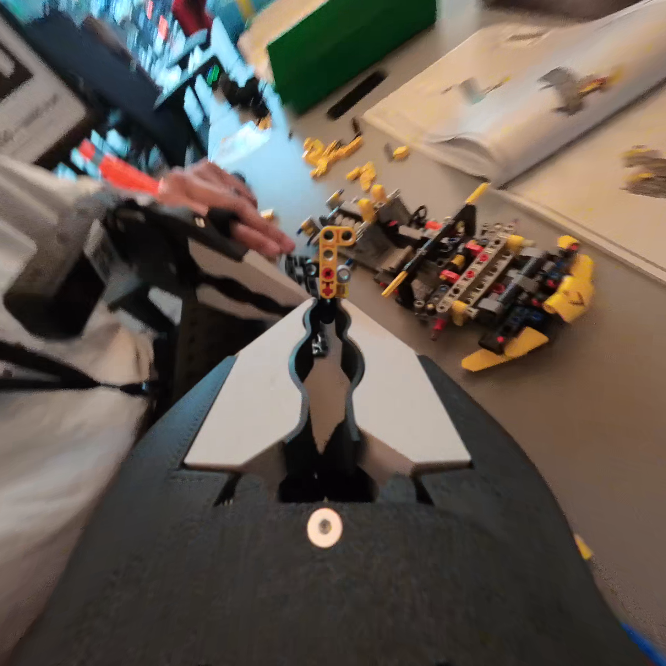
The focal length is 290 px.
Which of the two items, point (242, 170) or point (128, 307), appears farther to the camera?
point (128, 307)

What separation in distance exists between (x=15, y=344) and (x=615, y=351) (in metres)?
0.430

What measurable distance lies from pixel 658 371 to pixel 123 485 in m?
0.244

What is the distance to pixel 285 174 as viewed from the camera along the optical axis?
421 millimetres

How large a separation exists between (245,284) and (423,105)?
344mm

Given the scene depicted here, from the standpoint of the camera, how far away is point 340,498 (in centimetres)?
19.0

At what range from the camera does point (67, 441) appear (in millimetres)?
235

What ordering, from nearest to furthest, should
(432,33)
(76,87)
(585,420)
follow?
1. (585,420)
2. (432,33)
3. (76,87)

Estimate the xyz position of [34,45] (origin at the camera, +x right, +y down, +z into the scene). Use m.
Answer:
(-0.492, -0.474, 0.460)

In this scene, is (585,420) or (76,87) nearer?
(585,420)

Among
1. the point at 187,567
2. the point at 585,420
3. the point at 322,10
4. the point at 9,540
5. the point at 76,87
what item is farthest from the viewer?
the point at 76,87

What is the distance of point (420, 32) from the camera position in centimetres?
45.9

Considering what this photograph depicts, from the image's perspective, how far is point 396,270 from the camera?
0.234 m

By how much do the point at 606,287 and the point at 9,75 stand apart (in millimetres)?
825

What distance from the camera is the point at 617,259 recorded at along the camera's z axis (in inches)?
7.65

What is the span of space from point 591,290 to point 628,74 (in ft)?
0.652

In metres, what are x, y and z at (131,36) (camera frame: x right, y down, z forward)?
(-2.376, -3.497, 3.295)

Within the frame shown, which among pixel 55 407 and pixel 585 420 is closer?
pixel 585 420

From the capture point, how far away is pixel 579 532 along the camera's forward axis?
14.3 cm

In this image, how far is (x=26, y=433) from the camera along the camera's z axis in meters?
0.220

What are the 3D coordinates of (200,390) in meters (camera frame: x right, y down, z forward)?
(-0.038, 0.016, 0.082)

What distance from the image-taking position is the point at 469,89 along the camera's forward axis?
0.337 m

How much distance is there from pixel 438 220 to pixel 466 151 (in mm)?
69
